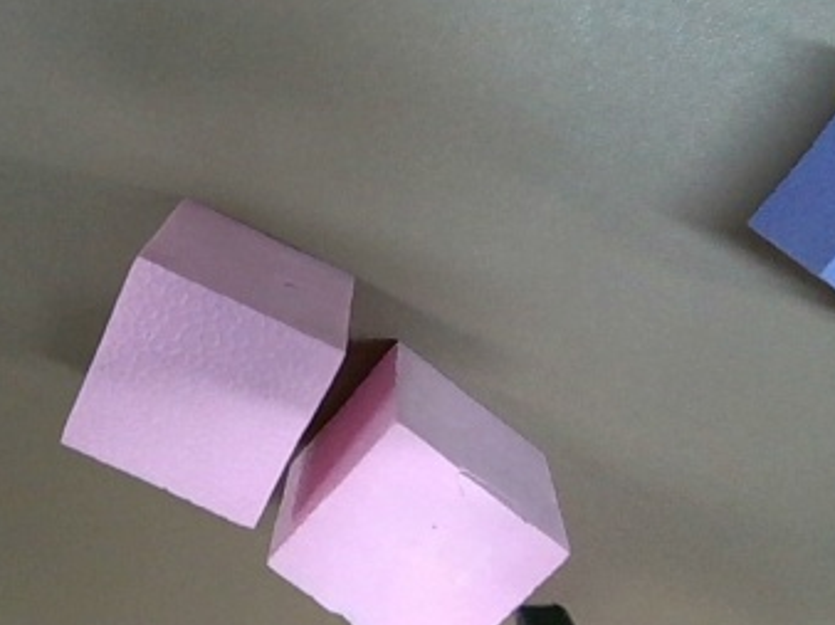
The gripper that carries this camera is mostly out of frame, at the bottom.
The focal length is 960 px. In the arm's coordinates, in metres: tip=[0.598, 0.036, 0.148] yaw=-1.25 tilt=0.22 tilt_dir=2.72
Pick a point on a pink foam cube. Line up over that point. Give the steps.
Pink foam cube: pixel (226, 342)
Spot straight below the gripper: (304, 408)
Error right in the image ≈ -0.020 m
Error up in the image ≈ 0.018 m
Image right, in the arm's axes = (cos(yaw), sin(yaw)) = (cos(-1.25), sin(-1.25)) = (0.315, -0.949)
Image up, in the arm's axes = (-sin(yaw), cos(yaw)) = (0.949, 0.315)
Move = error right × image right + error up × image up = -0.020 × (0.315, -0.949) + 0.018 × (0.949, 0.315) = (0.011, 0.025) m
Goal = tip + move = (0.598, 0.036) + (0.011, 0.025) = (0.609, 0.061) m
Distance to move = √(0.011² + 0.025²) = 0.027 m
Already lined up (within 0.02 m)? 0.027 ≥ 0.02, so no
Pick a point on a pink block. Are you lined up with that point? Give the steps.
Pink block: pixel (418, 517)
Spot straight below the gripper: (304, 408)
Error right in the image ≈ 0.030 m
Error up in the image ≈ -0.032 m
Image right, in the arm's axes = (cos(yaw), sin(yaw)) = (cos(-1.25), sin(-1.25)) = (0.315, -0.949)
Image up, in the arm's axes = (-sin(yaw), cos(yaw)) = (0.949, 0.315)
Move = error right × image right + error up × image up = 0.030 × (0.315, -0.949) + (-0.032) × (0.949, 0.315) = (-0.021, -0.039) m
Goal = tip + move = (0.598, 0.036) + (-0.021, -0.039) = (0.577, -0.003) m
Distance to move = √((-0.021)² + (-0.039)²) = 0.044 m
Lined up (within 0.02 m)? 0.044 ≥ 0.02, so no
